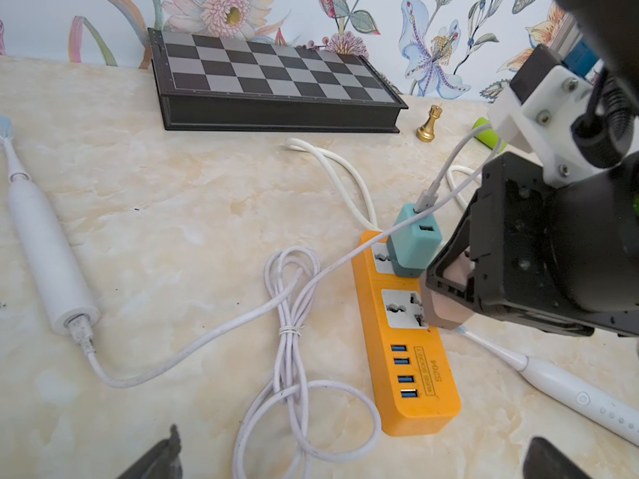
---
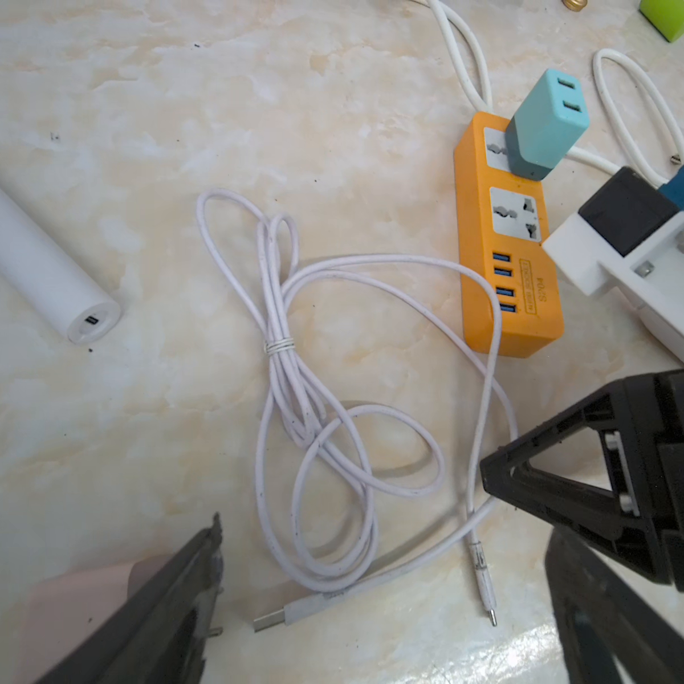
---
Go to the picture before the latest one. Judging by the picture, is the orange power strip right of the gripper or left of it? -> right
